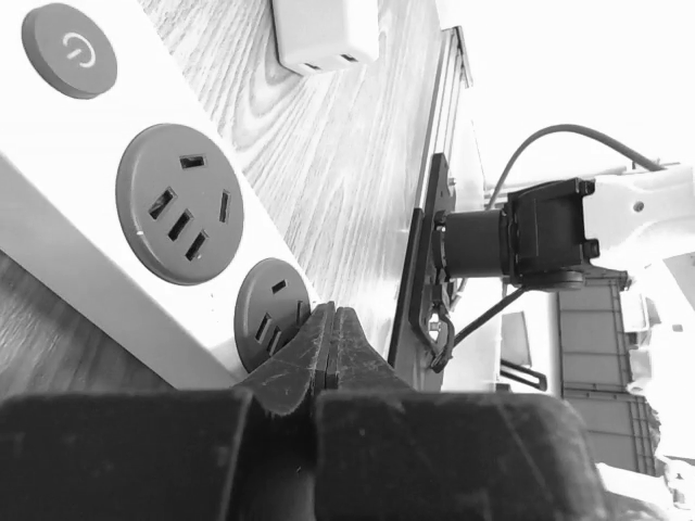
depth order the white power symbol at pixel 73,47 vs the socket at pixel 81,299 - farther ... socket
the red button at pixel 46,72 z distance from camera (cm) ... 6.9
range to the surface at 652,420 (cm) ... 187.7
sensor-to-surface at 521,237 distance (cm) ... 34.1
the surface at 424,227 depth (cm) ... 38.0
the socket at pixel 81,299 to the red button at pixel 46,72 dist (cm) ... 4.8
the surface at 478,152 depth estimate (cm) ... 70.7
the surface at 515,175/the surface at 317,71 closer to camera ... surface at 317,71
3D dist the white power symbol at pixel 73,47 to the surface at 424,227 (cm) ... 32.8
